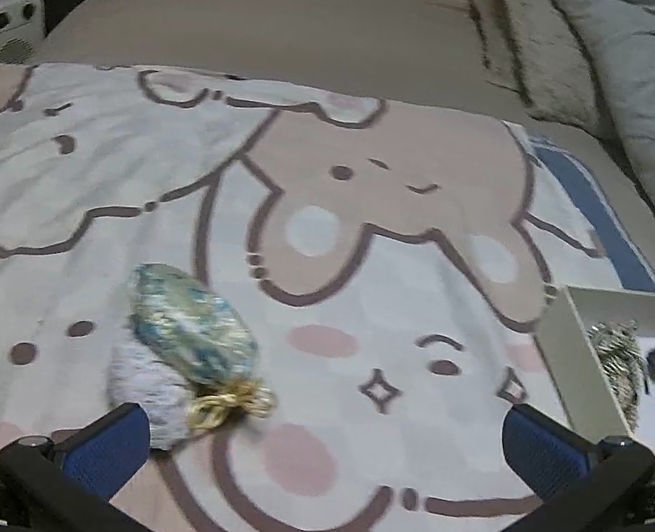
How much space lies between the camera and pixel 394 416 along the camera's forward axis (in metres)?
0.335

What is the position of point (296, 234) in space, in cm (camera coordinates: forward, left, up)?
(44.2, 2.5, 2.6)

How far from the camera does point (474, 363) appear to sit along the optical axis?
1.238 ft

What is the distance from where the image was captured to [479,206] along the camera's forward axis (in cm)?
52.1

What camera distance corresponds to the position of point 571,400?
34.5 centimetres

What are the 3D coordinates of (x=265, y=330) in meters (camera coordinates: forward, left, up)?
(0.366, 0.042, -0.045)

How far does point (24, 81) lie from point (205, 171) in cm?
28.4

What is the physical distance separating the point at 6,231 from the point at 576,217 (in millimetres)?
541

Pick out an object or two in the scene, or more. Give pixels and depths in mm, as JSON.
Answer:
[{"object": "blue-green patterned pouch", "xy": [191, 329], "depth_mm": 285}, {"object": "cartoon blanket", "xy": [41, 206], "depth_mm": 409}]

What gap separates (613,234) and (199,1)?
771 millimetres

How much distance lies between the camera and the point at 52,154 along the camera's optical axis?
0.461 m

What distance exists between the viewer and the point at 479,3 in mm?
988

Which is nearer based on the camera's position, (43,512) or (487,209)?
(43,512)

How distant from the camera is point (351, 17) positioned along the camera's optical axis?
0.901 metres

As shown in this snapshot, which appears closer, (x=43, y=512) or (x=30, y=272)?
(x=43, y=512)

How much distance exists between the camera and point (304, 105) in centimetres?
60.4

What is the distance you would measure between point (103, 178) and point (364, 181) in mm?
247
